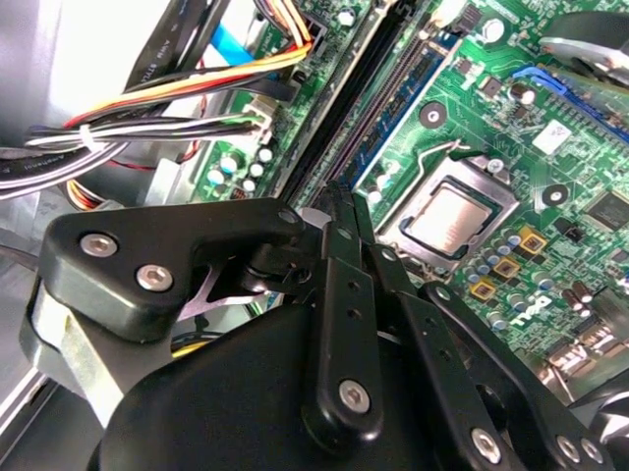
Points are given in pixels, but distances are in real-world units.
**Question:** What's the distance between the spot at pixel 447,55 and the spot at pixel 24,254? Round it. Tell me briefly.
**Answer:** Approximately 7 inches.

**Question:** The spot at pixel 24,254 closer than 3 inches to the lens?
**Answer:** no

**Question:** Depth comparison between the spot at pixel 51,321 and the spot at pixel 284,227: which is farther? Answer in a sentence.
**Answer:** The spot at pixel 284,227 is deeper.

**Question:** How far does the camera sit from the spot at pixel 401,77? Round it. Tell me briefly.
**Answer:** Depth: 6 inches.

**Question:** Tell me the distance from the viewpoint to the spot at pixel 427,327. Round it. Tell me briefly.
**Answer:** Roughly 4 inches.

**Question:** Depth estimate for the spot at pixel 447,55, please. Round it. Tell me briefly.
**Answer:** 6 inches.

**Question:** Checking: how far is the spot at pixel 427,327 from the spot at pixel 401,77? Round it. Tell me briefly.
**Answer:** Straight line: 4 inches.

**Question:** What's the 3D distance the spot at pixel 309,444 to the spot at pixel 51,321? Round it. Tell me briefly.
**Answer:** roughly 2 inches

